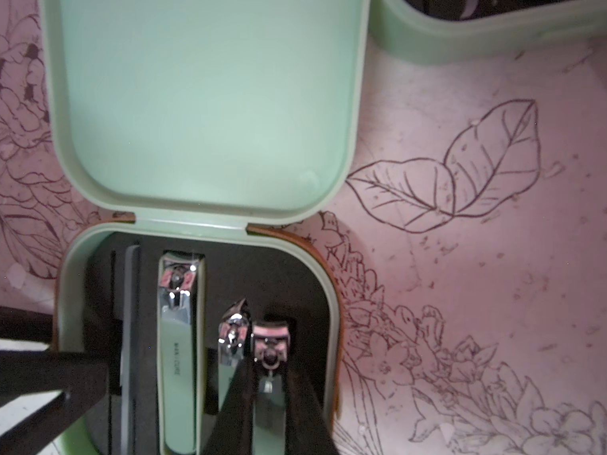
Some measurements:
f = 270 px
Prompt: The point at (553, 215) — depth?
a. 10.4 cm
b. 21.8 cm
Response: a. 10.4 cm

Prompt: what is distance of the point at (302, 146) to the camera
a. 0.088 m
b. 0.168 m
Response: a. 0.088 m

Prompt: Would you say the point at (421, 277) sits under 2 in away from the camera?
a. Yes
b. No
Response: b. No

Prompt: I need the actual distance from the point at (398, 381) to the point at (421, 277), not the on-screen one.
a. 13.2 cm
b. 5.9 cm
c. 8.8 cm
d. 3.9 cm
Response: d. 3.9 cm

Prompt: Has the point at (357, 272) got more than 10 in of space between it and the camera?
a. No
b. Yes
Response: a. No

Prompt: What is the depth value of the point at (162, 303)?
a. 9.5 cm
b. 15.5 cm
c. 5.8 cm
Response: a. 9.5 cm

